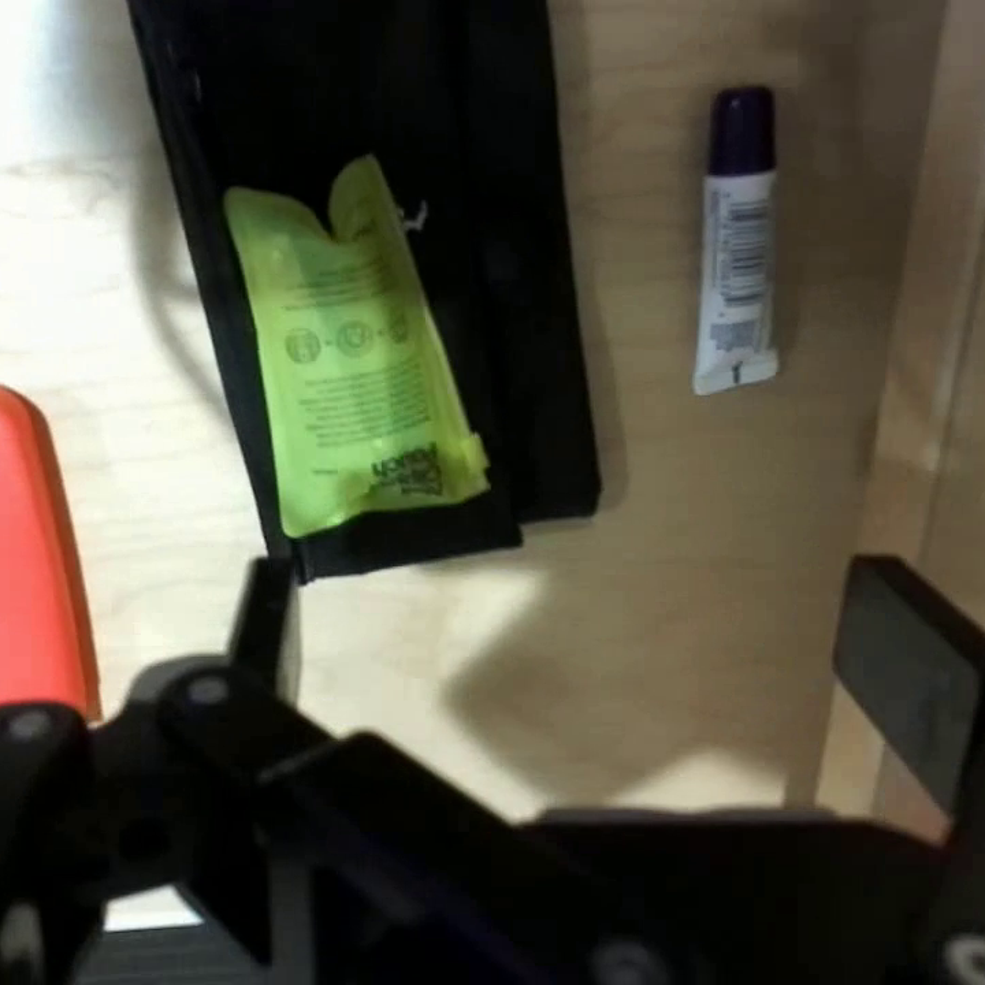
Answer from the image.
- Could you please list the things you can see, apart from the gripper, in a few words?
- Yellow-green packet, black fabric item, capped tube, red object
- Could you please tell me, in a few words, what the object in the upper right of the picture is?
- A white tube with a dark purple cap
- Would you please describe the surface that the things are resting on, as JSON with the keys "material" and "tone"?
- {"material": "wood or wood-look", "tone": "light"}
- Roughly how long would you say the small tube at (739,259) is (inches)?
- About 3.3 inches.
